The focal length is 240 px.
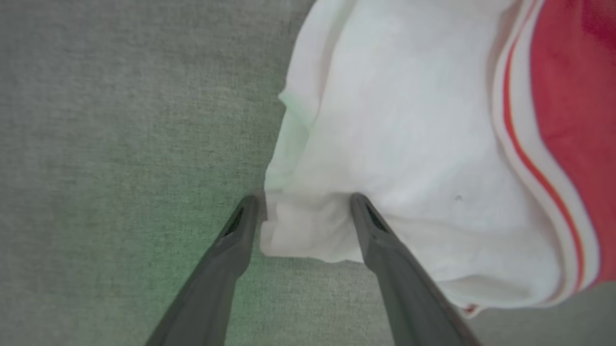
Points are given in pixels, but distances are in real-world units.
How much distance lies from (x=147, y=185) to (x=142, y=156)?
1.2 cm

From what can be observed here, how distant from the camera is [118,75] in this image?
0.303 feet

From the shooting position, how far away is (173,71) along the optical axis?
0.093m

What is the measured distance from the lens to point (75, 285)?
99mm

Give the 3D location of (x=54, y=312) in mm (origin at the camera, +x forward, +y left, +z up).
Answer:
(99, 114, -66)

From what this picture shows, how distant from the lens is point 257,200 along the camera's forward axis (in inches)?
3.90

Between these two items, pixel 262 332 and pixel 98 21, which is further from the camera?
pixel 262 332

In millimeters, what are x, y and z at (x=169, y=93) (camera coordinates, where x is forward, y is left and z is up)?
(94, 55, 30)

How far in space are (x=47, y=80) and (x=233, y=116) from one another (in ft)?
0.255

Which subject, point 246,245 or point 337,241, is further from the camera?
point 337,241

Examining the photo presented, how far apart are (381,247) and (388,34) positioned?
7.8cm

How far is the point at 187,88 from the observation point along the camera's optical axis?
0.094 metres

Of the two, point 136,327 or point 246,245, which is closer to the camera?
point 246,245

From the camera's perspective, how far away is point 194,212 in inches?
4.03

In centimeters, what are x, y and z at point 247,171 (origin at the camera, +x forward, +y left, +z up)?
(10.0, 2.5, -0.2)

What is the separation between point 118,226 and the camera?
3.95 inches

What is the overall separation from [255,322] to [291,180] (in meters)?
0.077

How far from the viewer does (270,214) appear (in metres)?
0.099

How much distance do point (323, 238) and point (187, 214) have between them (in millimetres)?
60

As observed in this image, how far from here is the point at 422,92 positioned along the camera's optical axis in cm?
9.9

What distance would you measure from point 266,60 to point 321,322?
0.127m
